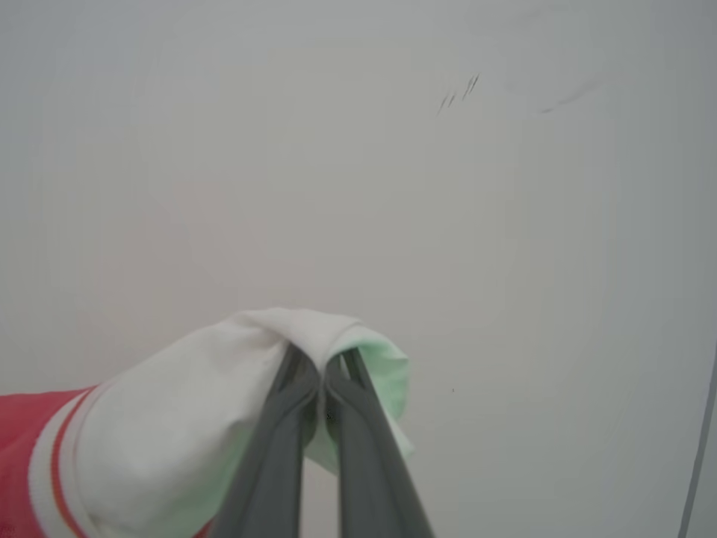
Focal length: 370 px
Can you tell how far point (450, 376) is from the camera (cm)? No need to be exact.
39
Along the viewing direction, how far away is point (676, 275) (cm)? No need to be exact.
39
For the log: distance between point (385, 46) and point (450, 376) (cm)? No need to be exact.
33
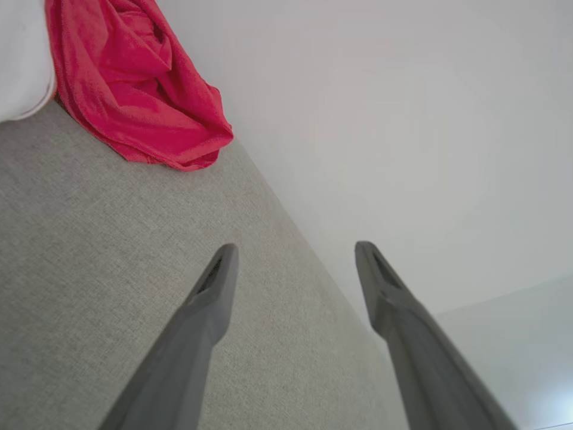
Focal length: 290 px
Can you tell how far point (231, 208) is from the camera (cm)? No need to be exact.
31
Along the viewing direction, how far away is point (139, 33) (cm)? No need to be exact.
24
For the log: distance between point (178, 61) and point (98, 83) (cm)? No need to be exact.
10
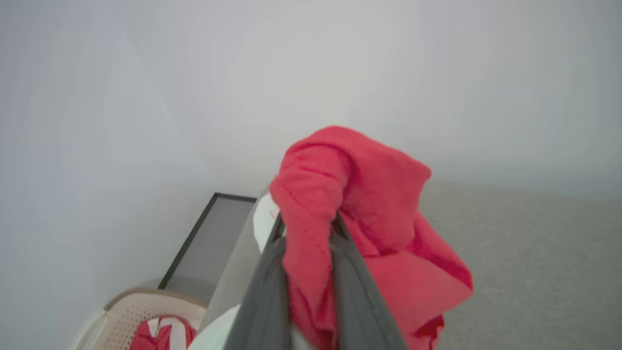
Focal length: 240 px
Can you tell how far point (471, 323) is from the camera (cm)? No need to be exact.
25
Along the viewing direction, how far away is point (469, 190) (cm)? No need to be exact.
39
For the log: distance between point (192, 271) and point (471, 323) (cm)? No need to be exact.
73
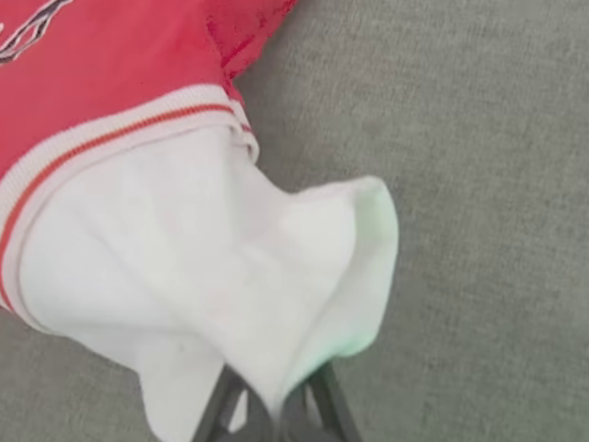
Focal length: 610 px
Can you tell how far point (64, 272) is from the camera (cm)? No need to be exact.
13
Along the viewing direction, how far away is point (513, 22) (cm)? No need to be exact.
21
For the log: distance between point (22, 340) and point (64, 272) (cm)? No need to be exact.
10
